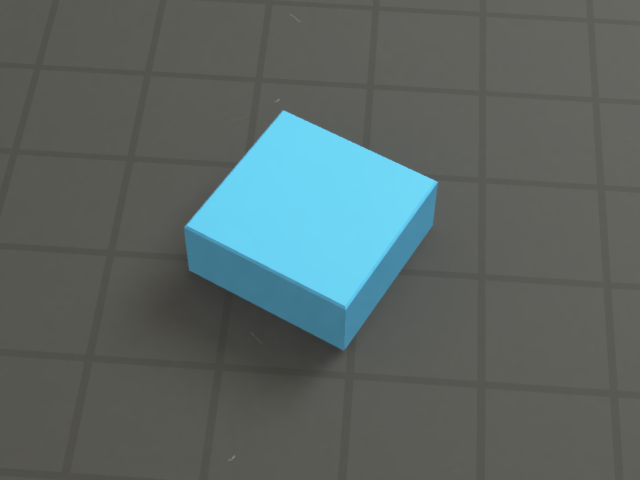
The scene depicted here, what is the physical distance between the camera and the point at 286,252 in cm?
45.9

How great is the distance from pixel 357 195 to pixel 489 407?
8.6cm

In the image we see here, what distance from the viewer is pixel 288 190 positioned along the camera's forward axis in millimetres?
475

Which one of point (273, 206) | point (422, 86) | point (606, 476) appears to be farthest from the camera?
point (422, 86)

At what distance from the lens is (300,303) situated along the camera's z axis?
459mm

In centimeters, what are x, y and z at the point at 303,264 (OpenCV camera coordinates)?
(-0.6, 0.8, 45.6)

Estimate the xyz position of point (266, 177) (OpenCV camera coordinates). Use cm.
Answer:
(-1.9, -2.2, 47.8)

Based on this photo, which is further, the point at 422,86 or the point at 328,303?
the point at 422,86

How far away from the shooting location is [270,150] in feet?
1.594

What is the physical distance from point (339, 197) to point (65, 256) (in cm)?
10.3

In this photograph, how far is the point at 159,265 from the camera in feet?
1.602

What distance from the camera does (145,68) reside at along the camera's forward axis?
0.546 metres

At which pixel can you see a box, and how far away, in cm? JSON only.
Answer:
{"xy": [311, 228], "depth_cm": 46.5}

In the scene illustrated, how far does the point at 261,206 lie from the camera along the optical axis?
0.471 meters

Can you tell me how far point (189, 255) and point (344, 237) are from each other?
0.186 ft

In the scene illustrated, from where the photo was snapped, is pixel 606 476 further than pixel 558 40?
No

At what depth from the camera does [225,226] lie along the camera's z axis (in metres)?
0.465
